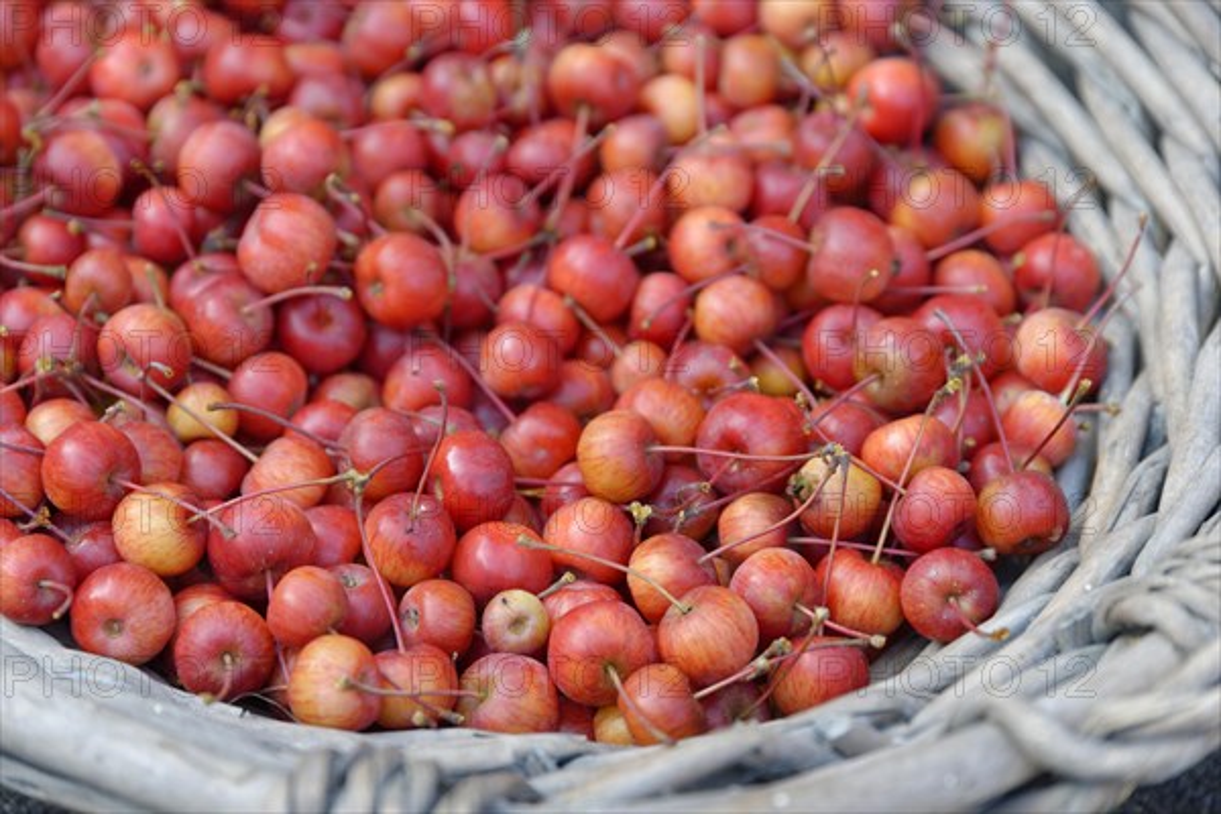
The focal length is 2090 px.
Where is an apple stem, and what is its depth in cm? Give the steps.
Position in the image: (912, 458)
Edges: (869, 562), (955, 377)
Size in the image = sqrt((955 - 869)^2 + (562 - 377)^2) = 204 px
Actual size: about 4.5 cm
Distance = focal length * actual size / size in the image = 2090 * 4.5 / 204 = 46.1 cm
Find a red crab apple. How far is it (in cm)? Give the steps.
Position in the image: (123, 613)
Edges: (72, 605), (176, 623)
Size in the image = sqrt((176 - 72)^2 + (623 - 605)^2) = 106 px
Actual size: about 2.2 cm
Distance = focal length * actual size / size in the image = 2090 * 2.2 / 106 = 43.4 cm
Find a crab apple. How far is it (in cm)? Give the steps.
Position in the image: (749, 440)
Edges: (699, 464), (800, 416)
Size in the image = sqrt((800 - 699)^2 + (464 - 416)^2) = 112 px
Actual size: about 2.5 cm
Distance = focal length * actual size / size in the image = 2090 * 2.5 / 112 = 46.7 cm
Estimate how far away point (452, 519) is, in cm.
46.7
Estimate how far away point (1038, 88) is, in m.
0.52
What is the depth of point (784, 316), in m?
0.53
